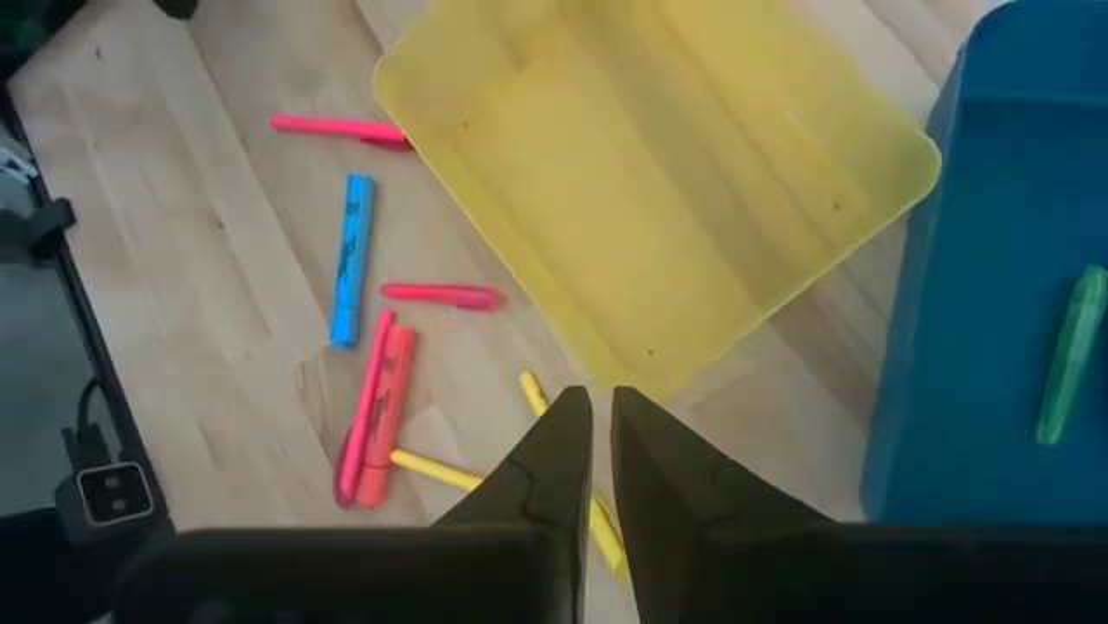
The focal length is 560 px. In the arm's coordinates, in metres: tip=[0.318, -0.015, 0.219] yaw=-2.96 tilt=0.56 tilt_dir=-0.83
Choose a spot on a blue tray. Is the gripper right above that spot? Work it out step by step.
Blue tray: at (1010, 224)
Going straight down, the gripper lands at: (692, 389)
Error right in the picture ≈ 0.163 m
Error up in the picture ≈ 0.086 m
Picture right, in the arm's axes = (cos(yaw), sin(yaw)) = (cos(-2.96), sin(-2.96)) = (-0.984, -0.181)
Picture up, in the arm's axes = (-sin(yaw), cos(yaw)) = (0.181, -0.984)
Move = error right × picture right + error up × picture up = 0.163 × (-0.984, -0.181) + 0.086 × (0.181, -0.984) = (-0.145, -0.114) m
New position = tip + move = (0.318, -0.015) + (-0.145, -0.114) = (0.173, -0.129) m
Distance to move = √((-0.145)² + (-0.114)²) = 0.184 m
Lined up (within 0.02 m)? 0.184 ≥ 0.02, so no
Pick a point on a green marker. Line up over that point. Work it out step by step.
Green marker: at (1086, 309)
Going straight down, the gripper lands at: (692, 389)
Error right in the picture ≈ 0.186 m
Error up in the picture ≈ 0.039 m
Picture right, in the arm's axes = (cos(yaw), sin(yaw)) = (cos(-2.96), sin(-2.96)) = (-0.984, -0.181)
Picture up, in the arm's axes = (-sin(yaw), cos(yaw)) = (0.181, -0.984)
Move = error right × picture right + error up × picture up = 0.186 × (-0.984, -0.181) + 0.039 × (0.181, -0.984) = (-0.176, -0.072) m
New position = tip + move = (0.318, -0.015) + (-0.176, -0.072) = (0.142, -0.087) m
Distance to move = √((-0.176)² + (-0.072)²) = 0.190 m
Lined up already (within 0.02 m)? 0.190 ≥ 0.02, so no
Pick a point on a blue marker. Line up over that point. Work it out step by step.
Blue marker: at (359, 184)
Going straight down, the gripper lands at: (692, 389)
Error right in the picture ≈ -0.217 m
Error up in the picture ≈ 0.138 m
Picture right, in the arm's axes = (cos(yaw), sin(yaw)) = (cos(-2.96), sin(-2.96)) = (-0.984, -0.181)
Picture up, in the arm's axes = (-sin(yaw), cos(yaw)) = (0.181, -0.984)
Move = error right × picture right + error up × picture up = -0.217 × (-0.984, -0.181) + 0.138 × (0.181, -0.984) = (0.239, -0.097) m
New position = tip + move = (0.318, -0.015) + (0.239, -0.097) = (0.557, -0.112) m
Distance to move = √(0.239² + (-0.097)²) = 0.258 m
Lined up already (within 0.02 m)? 0.258 ≥ 0.02, so no
